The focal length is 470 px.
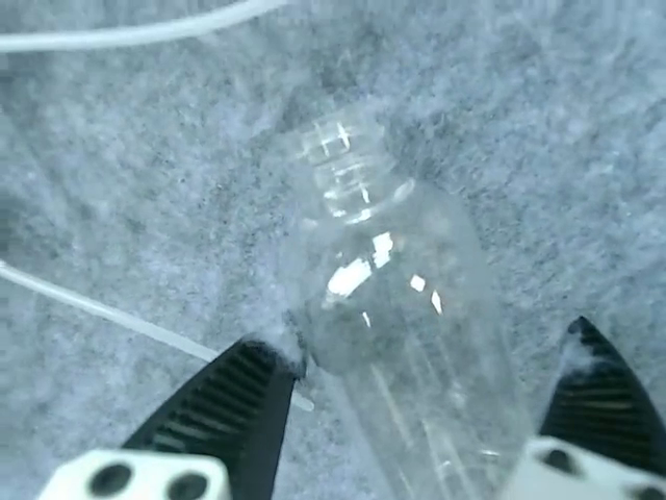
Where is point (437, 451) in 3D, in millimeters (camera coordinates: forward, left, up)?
(144, -32, -62)

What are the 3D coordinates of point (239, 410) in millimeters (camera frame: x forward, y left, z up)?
(95, 19, -33)

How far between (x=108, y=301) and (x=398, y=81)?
97 millimetres

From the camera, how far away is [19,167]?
0.389 feet

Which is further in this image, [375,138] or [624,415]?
[375,138]

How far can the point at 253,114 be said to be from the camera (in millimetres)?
109

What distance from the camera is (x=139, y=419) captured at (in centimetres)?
14.9

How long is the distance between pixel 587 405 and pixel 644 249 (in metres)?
0.051

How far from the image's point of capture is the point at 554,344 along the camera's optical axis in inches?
5.00

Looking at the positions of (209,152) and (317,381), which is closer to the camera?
(209,152)

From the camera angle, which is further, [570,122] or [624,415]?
[570,122]

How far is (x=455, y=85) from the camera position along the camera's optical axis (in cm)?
10.3

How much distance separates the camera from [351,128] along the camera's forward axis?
109 millimetres

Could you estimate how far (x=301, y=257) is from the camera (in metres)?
0.122

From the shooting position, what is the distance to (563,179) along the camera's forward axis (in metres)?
0.110

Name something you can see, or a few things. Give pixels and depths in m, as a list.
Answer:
- thin white tube (104, 313): 0.134 m

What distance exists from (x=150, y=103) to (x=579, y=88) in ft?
0.315
